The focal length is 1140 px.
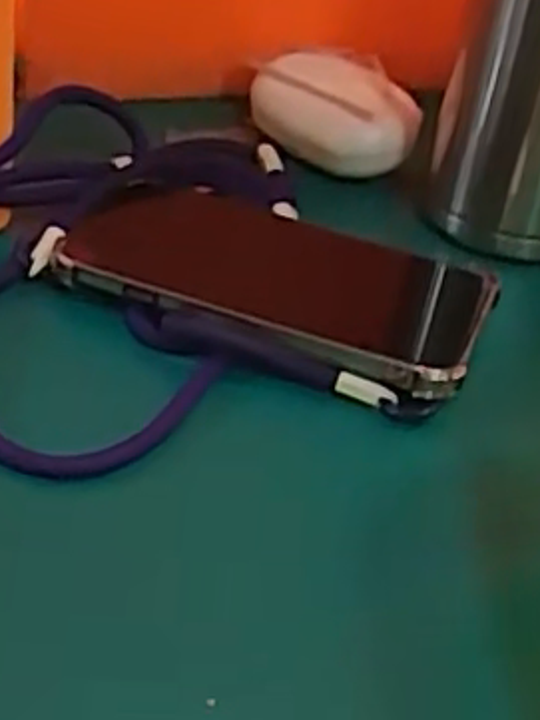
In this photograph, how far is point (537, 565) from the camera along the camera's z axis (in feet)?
1.305

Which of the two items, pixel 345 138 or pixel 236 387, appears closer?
pixel 236 387

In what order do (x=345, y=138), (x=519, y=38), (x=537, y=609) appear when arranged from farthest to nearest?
(x=345, y=138), (x=519, y=38), (x=537, y=609)

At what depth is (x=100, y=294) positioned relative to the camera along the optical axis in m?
0.443

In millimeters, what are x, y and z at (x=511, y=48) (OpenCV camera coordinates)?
(96, -124, 477)

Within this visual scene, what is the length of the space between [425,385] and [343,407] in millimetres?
30

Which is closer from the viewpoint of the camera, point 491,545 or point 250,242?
point 491,545

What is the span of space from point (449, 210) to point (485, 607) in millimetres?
186

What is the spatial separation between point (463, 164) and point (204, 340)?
0.150 metres

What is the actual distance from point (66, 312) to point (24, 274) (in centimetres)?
2.5

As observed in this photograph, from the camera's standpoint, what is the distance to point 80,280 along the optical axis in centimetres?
44.2

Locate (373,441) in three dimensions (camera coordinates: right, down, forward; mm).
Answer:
(37, 30, 414)

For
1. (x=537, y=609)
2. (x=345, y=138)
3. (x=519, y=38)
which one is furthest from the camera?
(x=345, y=138)

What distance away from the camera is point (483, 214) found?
1.653 feet

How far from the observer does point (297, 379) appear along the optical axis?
0.423 meters

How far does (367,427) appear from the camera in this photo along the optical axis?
1.368 ft

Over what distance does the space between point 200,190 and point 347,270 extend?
0.074 meters

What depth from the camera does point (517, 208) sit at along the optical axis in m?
0.498

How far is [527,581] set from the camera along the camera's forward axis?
396 mm

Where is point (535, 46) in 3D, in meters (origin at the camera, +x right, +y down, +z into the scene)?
(0.104, -0.123, 0.474)

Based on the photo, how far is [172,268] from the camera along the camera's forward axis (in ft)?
1.608

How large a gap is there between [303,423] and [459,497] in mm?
61

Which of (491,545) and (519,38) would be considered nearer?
(491,545)
